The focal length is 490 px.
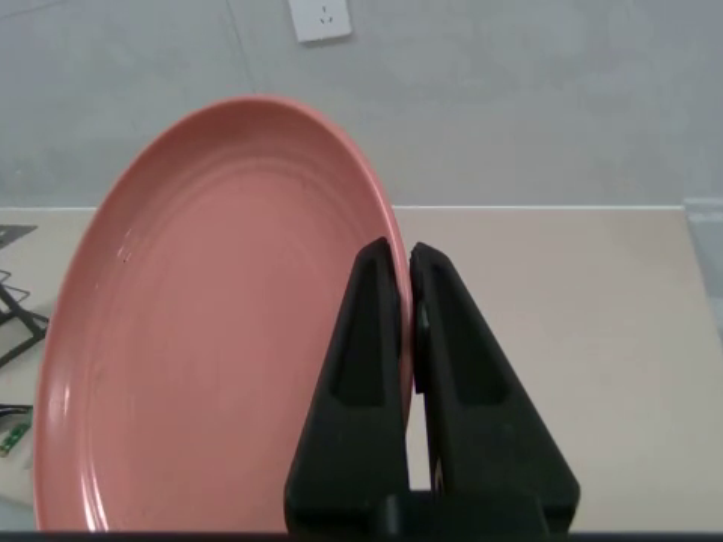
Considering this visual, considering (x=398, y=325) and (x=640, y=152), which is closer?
(x=398, y=325)

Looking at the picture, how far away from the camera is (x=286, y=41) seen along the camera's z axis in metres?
0.723

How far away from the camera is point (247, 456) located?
147mm

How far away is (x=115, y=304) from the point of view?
0.181 metres

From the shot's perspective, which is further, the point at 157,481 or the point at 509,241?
the point at 509,241

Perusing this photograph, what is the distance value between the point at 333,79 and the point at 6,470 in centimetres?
63.1

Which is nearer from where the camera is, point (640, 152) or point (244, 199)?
point (244, 199)

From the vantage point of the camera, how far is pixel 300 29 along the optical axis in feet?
2.301

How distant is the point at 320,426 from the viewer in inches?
2.87

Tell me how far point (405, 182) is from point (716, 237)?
1.479 feet

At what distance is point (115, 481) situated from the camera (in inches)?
6.58

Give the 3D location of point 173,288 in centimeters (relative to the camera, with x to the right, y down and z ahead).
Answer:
(-6.7, 0.6, 17.4)

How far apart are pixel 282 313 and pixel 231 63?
2.433ft

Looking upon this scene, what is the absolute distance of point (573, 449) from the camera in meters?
0.385

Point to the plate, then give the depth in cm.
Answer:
(213, 301), 16.5 cm

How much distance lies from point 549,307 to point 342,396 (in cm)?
50.0

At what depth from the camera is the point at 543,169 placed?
0.698 m

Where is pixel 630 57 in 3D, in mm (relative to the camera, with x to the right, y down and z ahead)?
(322, -256, 577)
